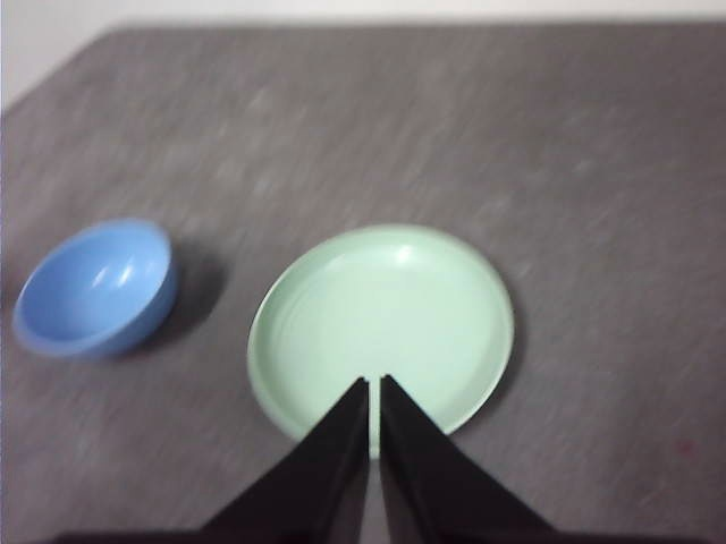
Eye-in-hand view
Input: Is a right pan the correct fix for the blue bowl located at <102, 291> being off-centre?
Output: no
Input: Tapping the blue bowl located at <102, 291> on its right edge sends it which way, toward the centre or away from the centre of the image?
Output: away from the centre
